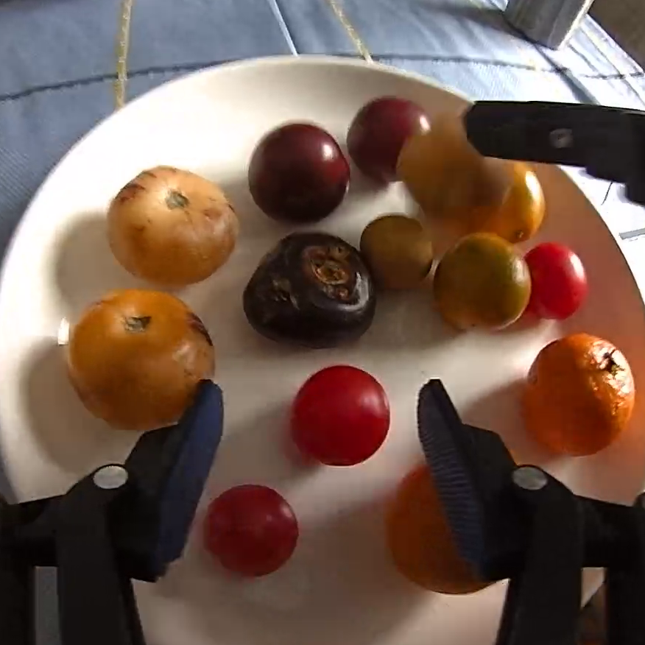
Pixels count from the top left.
### Suppose a bug flipped the camera feed horizontally. Would the orange fruit near (x=576, y=390) then show up to the right or left of the smooth red tomato near (x=249, y=529)?
left

### Would the orange fruit near (x=576, y=390) get closer to the centre if the camera's view shifted left?
no

